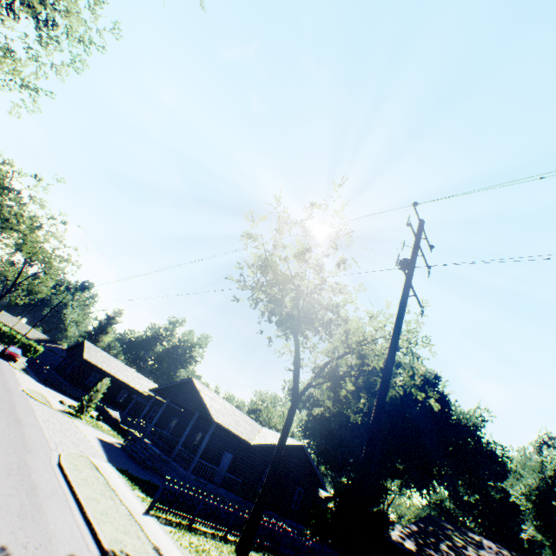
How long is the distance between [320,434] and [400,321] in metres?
37.6

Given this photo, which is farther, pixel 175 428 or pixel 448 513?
pixel 448 513

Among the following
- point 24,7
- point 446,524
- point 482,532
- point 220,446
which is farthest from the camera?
point 482,532

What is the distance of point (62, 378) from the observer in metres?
38.1

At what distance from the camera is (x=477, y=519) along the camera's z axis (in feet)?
187

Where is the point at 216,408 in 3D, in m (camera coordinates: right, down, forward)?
(-4.81, 10.27, 21.83)

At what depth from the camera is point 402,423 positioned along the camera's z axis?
38.1 m

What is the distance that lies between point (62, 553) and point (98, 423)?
25.0 metres

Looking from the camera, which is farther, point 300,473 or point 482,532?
point 482,532

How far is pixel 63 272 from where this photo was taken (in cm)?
7481

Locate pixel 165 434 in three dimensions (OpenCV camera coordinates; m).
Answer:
(-11.99, 16.71, 29.62)

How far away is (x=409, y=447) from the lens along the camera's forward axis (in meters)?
39.2

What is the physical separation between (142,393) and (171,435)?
1909cm

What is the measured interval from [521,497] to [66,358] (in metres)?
75.8

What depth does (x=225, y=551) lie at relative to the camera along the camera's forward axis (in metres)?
12.2

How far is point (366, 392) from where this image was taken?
16.9m

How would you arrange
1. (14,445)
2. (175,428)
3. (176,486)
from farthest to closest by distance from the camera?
1. (175,428)
2. (176,486)
3. (14,445)

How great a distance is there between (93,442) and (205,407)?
7321 mm

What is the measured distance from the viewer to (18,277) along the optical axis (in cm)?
6712

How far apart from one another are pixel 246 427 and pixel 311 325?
1092cm

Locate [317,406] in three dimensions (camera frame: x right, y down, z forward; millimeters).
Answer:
(5905, 19143, 41531)

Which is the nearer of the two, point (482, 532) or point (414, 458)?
point (414, 458)

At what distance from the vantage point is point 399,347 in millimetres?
21297
